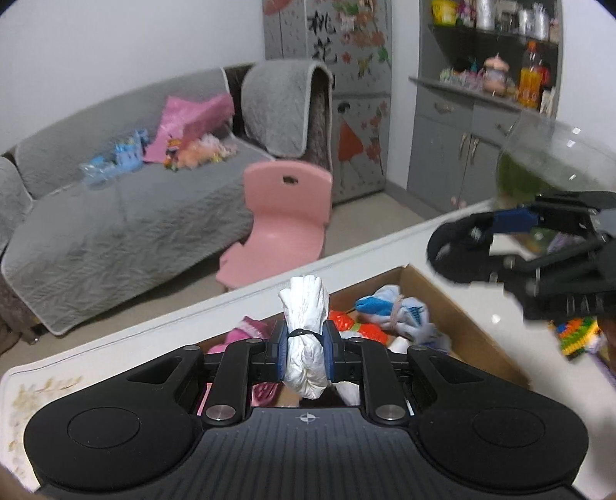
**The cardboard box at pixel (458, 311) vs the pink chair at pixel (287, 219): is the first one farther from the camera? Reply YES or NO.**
NO

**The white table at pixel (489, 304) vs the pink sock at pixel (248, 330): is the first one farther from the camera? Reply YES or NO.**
YES

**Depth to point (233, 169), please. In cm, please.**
roughly 95.2 cm

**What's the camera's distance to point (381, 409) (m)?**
roughly 0.060 m

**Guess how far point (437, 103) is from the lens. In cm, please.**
roughly 104.6 cm

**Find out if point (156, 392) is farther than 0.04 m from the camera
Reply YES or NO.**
YES

